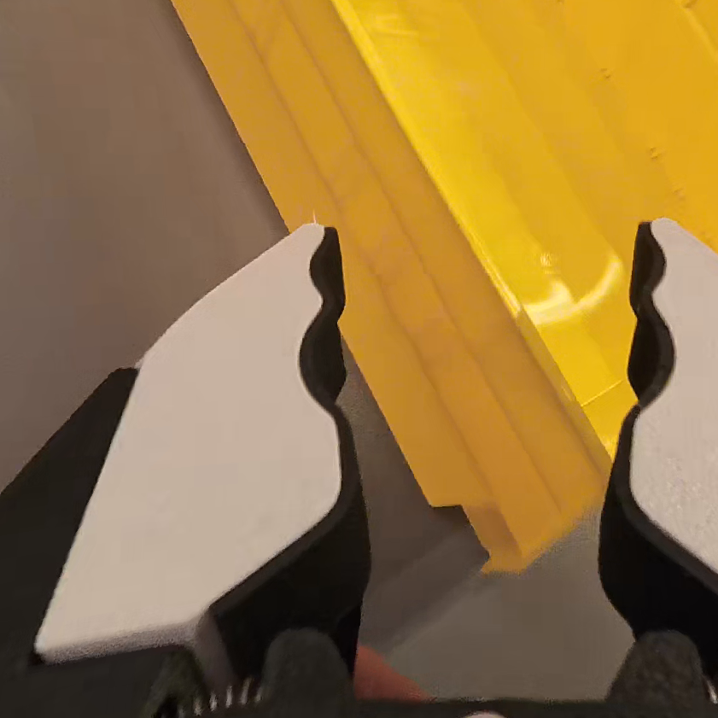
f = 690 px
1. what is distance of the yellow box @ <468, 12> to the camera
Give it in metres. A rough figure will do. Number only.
0.29
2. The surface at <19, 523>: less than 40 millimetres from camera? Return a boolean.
false
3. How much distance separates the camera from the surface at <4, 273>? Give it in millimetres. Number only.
203
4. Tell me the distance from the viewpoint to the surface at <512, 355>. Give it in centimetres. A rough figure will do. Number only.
13
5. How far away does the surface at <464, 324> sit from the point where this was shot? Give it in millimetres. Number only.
142
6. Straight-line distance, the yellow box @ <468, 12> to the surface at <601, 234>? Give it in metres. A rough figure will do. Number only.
0.12
